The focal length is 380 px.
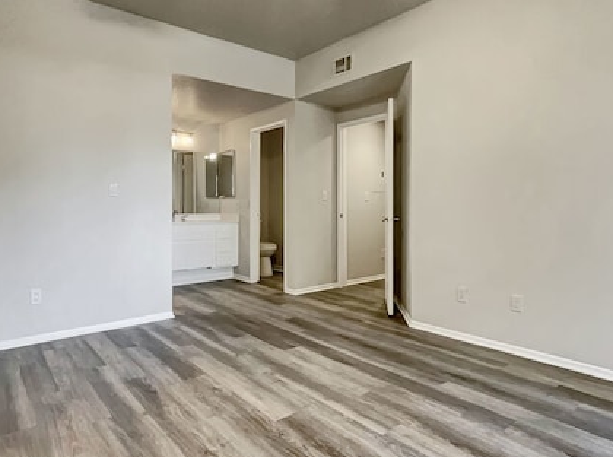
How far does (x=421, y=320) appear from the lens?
3.27 meters

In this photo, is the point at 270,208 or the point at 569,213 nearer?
the point at 569,213

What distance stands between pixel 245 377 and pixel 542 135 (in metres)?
2.46

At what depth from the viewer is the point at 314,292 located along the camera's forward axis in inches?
182

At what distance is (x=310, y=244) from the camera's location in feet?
15.3

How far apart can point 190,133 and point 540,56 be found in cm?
474

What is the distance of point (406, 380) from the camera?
2.25m

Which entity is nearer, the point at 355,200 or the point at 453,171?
the point at 453,171

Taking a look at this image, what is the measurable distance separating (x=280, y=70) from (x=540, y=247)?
10.5 ft

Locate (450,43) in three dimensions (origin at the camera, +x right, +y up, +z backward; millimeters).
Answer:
(1110, 1431, -3074)

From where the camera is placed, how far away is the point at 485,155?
287cm

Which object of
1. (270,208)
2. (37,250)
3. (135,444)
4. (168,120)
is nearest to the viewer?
(135,444)

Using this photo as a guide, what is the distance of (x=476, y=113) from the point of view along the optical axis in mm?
2917

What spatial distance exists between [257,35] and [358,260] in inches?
118

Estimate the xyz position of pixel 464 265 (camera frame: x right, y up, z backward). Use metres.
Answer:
(1.22, -0.29, -2.99)

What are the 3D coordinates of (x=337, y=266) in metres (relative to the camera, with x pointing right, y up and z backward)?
(0.39, -0.50, -4.94)

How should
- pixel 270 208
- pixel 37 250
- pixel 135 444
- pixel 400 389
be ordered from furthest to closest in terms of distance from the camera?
pixel 270 208, pixel 37 250, pixel 400 389, pixel 135 444

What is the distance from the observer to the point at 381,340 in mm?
2950

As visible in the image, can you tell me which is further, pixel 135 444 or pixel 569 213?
pixel 569 213

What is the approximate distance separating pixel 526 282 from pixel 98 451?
268 centimetres

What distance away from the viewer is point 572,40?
2476 mm

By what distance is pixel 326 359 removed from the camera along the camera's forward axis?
2.54m

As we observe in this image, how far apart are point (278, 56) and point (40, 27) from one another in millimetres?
2265
